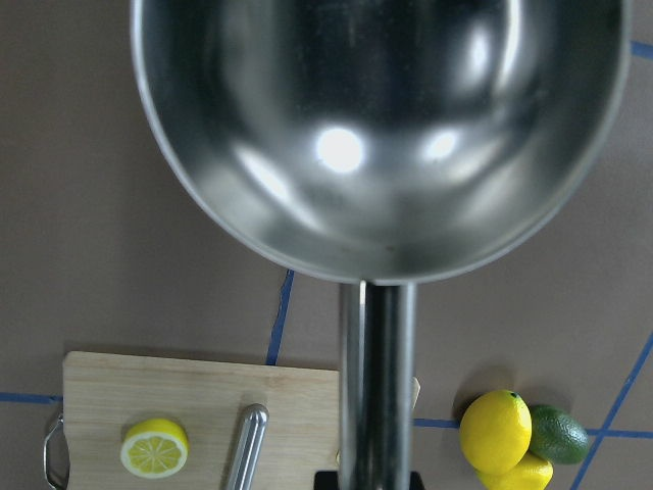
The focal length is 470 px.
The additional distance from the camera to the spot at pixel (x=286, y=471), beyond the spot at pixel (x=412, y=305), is 15 inches.
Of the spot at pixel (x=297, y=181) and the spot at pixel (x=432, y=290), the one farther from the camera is the spot at pixel (x=432, y=290).
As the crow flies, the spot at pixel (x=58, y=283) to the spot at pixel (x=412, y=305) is 15 inches.
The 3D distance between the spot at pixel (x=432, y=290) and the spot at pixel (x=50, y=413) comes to 15 inches.
